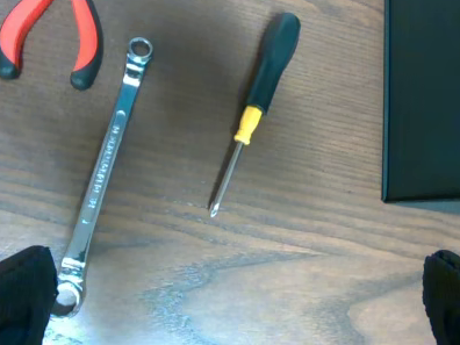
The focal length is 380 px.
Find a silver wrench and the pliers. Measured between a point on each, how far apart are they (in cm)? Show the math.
Silver wrench: pixel (71, 274), depth ≈ 20.3 cm
Pliers: pixel (24, 14), depth ≈ 22.0 cm
Difference in the image plane ≈ 15.1 cm
Depth difference = 22.0 - 20.3 = 1.7 cm
Total distance = sqrt(difference in the image plane^2 + depth difference^2) = sqrt(15.1^2 + 1.7^2) = 15.2 cm
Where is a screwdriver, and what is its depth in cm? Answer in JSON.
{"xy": [282, 29], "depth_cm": 25.9}
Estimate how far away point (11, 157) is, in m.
0.211
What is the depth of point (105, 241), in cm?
21.6
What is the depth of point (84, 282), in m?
0.207
